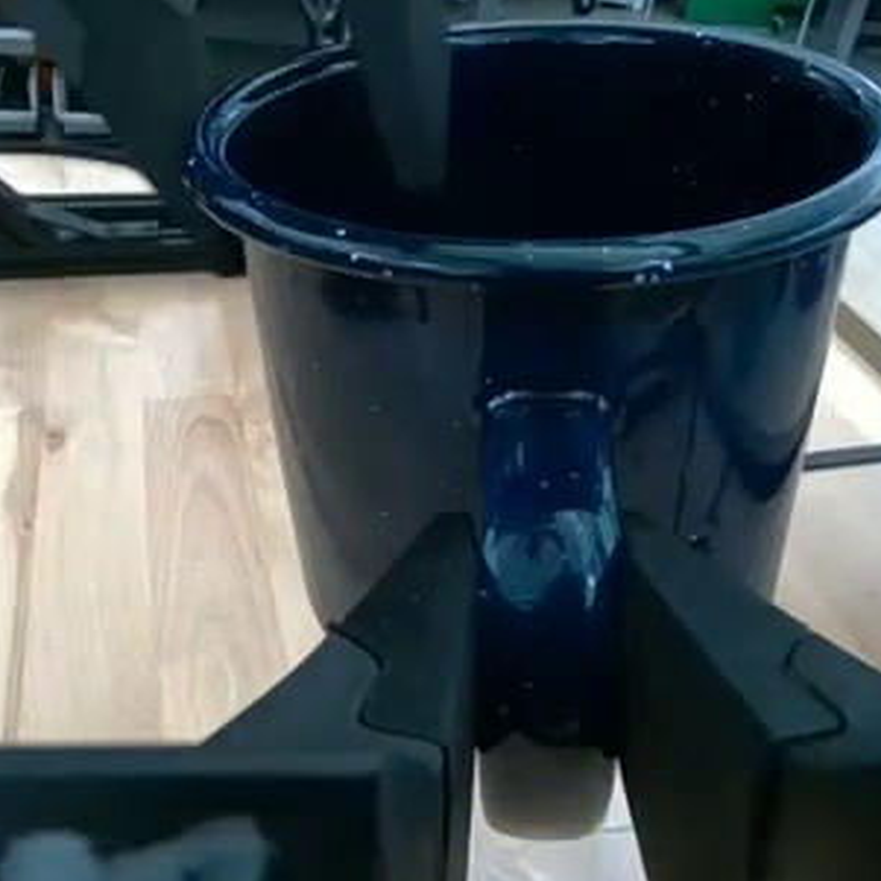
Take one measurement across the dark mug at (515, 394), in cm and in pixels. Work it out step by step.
Physical size ≈ 7.6 cm
Endpoints: (256, 310), (793, 486)
Size in the image = √((793 - 256)² + (486 - 310)²) = 565 px
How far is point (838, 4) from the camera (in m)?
3.047
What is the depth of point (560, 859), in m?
0.306
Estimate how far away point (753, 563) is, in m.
0.131
